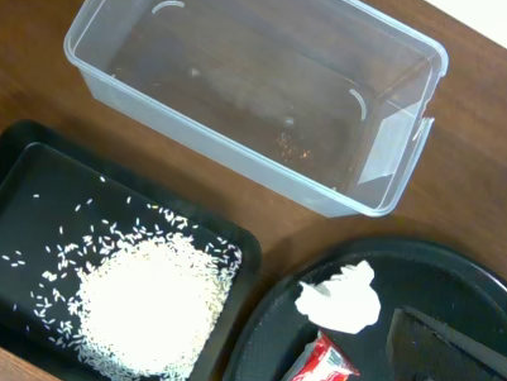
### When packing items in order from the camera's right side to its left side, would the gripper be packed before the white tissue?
no

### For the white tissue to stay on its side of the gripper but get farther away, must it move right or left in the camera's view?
right

